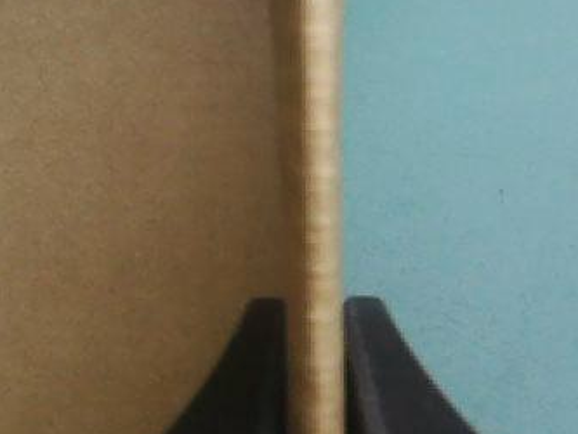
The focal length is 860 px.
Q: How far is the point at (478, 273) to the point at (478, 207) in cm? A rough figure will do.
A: 4 cm
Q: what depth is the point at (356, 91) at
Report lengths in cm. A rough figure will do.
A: 47 cm
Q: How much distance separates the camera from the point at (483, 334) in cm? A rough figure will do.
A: 43 cm
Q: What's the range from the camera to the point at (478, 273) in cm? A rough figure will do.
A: 44 cm
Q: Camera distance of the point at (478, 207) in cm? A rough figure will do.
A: 45 cm
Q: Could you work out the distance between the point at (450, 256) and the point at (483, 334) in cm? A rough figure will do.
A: 4 cm
